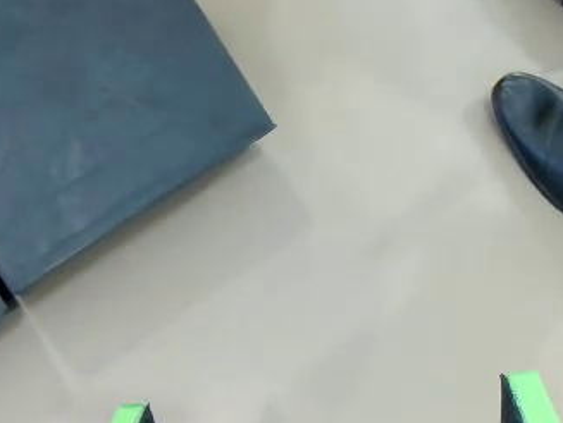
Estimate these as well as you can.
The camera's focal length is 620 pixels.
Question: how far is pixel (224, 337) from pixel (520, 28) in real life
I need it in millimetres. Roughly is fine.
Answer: 434 millimetres

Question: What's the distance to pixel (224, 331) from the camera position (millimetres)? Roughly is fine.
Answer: 454 millimetres

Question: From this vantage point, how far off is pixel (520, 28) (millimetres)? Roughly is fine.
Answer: 602 millimetres

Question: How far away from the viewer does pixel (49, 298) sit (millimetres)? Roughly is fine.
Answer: 441 millimetres

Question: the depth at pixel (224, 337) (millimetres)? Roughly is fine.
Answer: 453 millimetres

